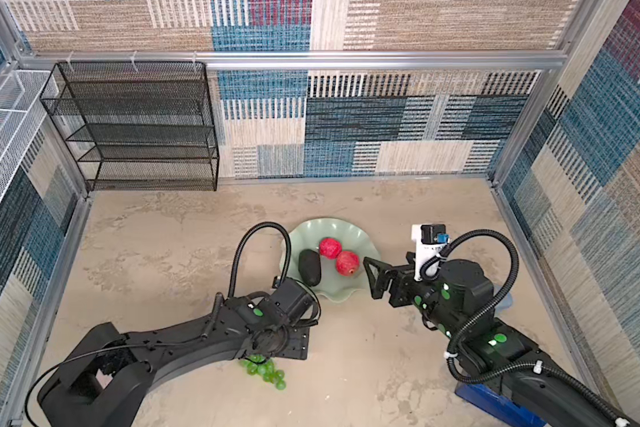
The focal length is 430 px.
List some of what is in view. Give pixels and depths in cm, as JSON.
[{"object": "black wire shelf rack", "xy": [126, 126], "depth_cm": 112.4}]
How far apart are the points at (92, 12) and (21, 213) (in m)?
0.464
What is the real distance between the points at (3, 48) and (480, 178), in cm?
124.3
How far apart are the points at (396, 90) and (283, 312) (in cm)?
67.2
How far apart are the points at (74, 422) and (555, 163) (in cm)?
109.7
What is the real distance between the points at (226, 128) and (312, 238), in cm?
37.2
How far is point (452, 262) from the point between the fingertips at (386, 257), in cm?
18.6
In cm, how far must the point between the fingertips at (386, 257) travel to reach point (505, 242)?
22.5
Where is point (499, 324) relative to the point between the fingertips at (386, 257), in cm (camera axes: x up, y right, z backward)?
-8.2, 11.7, 18.1
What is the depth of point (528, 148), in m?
1.135
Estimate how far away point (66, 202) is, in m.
1.200
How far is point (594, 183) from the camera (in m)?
0.902
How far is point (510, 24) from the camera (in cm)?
93.4
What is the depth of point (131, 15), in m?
0.897
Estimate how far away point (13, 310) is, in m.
0.940
